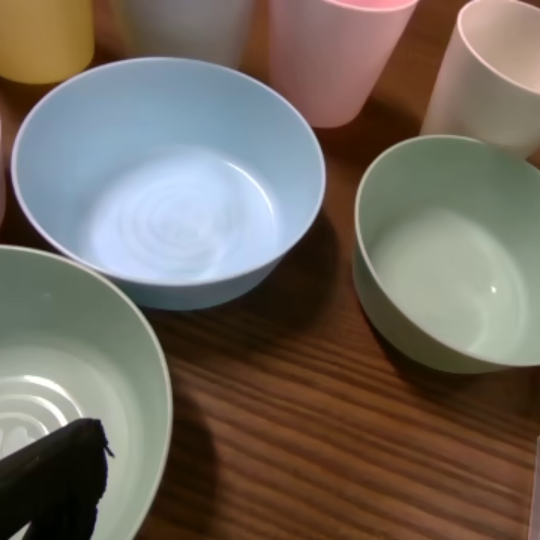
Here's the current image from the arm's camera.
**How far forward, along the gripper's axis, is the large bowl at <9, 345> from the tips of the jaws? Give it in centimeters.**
8.0 centimeters

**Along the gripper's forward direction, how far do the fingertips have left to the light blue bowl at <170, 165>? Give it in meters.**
0.175 meters

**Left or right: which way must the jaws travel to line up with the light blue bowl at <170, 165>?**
left

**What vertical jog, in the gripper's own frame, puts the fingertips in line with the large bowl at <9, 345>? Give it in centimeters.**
down 3.3 centimeters

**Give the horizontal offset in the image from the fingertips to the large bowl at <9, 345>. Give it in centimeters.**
left 12.5 centimeters

